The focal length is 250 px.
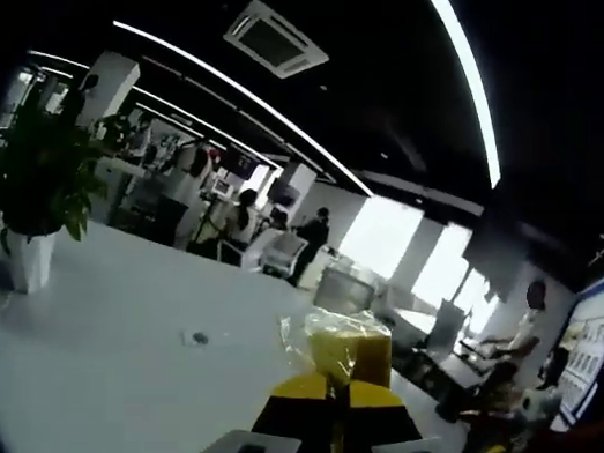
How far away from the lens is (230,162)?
3.05m

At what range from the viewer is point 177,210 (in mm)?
2408

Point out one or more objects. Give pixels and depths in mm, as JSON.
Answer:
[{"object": "wrapped yellow block", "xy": [348, 348], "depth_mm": 107}]

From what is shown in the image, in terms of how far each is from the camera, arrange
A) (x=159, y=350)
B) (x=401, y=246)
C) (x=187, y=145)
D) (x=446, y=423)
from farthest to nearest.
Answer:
(x=401, y=246) > (x=187, y=145) > (x=446, y=423) > (x=159, y=350)

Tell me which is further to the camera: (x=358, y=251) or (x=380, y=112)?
(x=358, y=251)

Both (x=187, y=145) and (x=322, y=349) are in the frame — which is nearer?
(x=322, y=349)

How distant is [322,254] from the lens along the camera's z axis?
159.03 inches

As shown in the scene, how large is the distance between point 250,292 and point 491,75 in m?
2.16

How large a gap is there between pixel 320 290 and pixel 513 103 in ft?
6.95

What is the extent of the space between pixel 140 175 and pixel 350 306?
2898 millimetres

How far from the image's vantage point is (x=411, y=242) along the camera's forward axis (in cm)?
427.7

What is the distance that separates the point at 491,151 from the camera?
1.54 meters

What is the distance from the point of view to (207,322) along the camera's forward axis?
55.3 centimetres

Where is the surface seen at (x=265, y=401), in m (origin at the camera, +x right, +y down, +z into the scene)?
(-0.085, 0.331, 0.382)

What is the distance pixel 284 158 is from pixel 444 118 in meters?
4.59

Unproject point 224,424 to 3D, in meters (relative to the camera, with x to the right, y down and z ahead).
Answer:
(-0.141, 0.305, 0.282)

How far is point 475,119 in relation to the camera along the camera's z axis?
1.78 m

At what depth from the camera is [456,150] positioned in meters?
2.39
